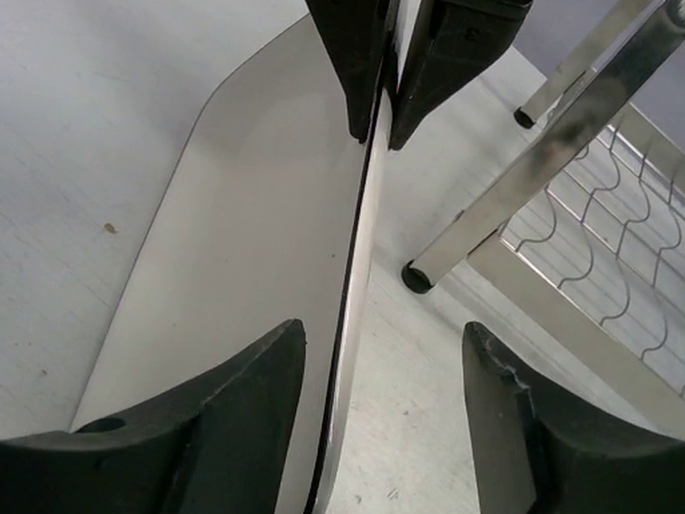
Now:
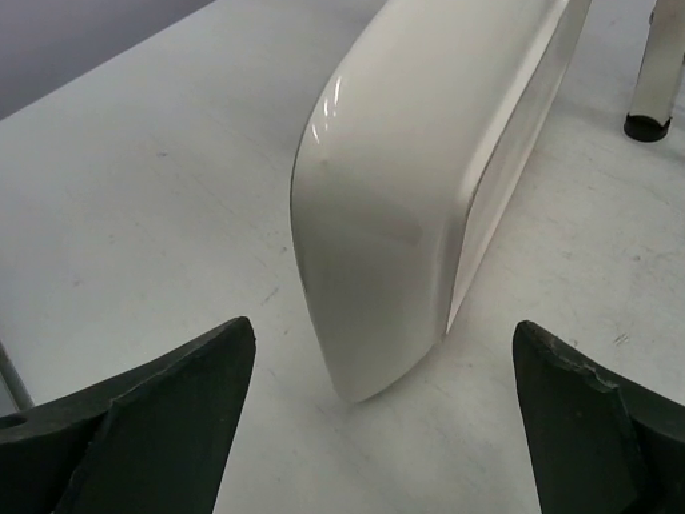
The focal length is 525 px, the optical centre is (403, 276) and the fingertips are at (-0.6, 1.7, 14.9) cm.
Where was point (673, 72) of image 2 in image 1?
[458, 255]
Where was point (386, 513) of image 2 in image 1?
out of view
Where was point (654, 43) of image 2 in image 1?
[455, 228]
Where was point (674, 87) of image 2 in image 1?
[454, 264]
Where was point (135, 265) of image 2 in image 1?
out of view
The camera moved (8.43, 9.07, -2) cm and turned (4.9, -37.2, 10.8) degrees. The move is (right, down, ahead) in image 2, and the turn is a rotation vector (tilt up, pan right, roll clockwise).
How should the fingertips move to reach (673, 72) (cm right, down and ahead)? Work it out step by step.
Match in image 1: (458, 255)
Lens distortion: small
With the camera's turn undone = (458, 255) rotated by (-4.9, 37.2, -10.8) degrees = (890, 247)
Parallax in x = 890 - 673 = 217 px
Pixels from centre = 890 - 403 = 487 px
Depth = (focal length * move right - pixels from centre * move ahead) / parallax = (525 * 8.43 - 487 * (-2)) / 217 = (4425.75 - (-974)) / 217 = 5399.75 / 217 = 24.9 cm
Right of the camera ~ 13.0 cm
Down from the camera ~ -9.8 cm
From the fingertips = (right, down, depth) - fingertips = (13.0, -9.8, 24.9) - (-0.6, 1.7, 14.9) = (13.6, -11.5, 10.0) cm
Between the fingers? no
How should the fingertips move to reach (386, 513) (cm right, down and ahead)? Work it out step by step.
Match in image 1: out of view, so can't triangulate
Depth by eye ~ 19.6 cm
Right of the camera = (x - centre x) * depth / focal length = (386 - 403) * 19.6 / 525 = -0.6 cm
Down from the camera = (y - centre y) * depth / focal length = (513 - 276) * 19.6 / 525 = 8.8 cm
From the fingertips = (right, down, depth) - fingertips = (-0.6, 8.8, 19.6) - (-0.6, 1.7, 14.9) = (0.0, 7.1, 4.7) cm
Between the fingers? no
